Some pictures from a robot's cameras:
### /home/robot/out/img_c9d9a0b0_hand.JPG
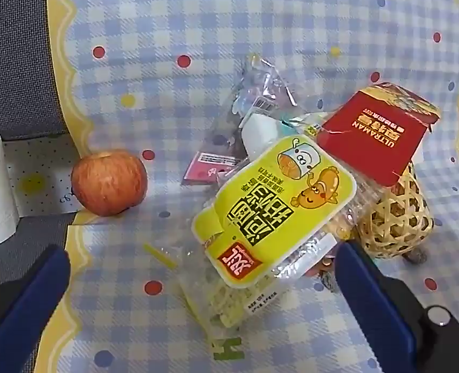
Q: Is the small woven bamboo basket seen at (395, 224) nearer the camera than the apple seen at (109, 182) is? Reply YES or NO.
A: YES.
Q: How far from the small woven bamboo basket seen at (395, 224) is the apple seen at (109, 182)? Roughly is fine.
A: 265 millimetres.
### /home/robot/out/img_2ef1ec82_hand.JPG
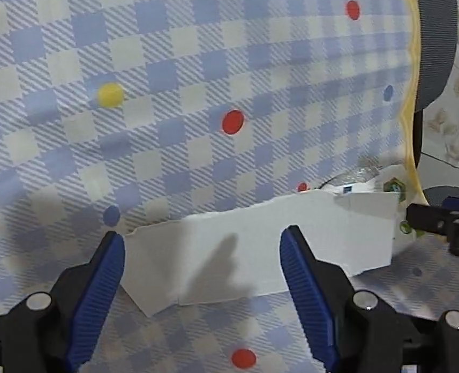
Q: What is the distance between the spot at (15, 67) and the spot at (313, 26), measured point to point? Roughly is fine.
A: 174 millimetres.
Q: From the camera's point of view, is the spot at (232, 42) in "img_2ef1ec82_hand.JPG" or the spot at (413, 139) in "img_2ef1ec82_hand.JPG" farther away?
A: The spot at (413, 139) in "img_2ef1ec82_hand.JPG".
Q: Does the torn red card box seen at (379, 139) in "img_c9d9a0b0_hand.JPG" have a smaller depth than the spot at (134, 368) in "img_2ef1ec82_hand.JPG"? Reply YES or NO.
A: NO.
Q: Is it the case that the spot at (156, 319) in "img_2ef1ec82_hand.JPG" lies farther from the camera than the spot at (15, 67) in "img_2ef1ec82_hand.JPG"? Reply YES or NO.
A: YES.
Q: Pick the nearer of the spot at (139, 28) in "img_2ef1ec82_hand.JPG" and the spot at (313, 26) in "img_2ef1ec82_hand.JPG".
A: The spot at (139, 28) in "img_2ef1ec82_hand.JPG".
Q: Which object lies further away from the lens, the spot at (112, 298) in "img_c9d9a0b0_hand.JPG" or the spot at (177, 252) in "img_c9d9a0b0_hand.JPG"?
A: The spot at (177, 252) in "img_c9d9a0b0_hand.JPG".
